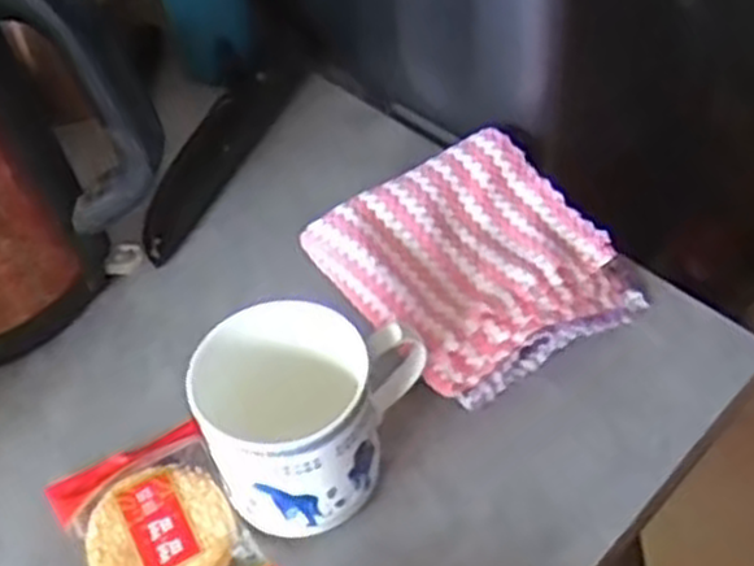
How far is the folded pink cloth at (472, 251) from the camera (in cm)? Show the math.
Edges: (299, 238), (647, 306)
Physical size ~ 21.9 cm
Size in pixels = sqrt((647 - 299)**2 + (306 - 238)**2) = 355 px
Focal length ~ 980 px
Depth = focal length * physical size / size in pixels = 980 * 21.9 / 355 = 60.5 cm
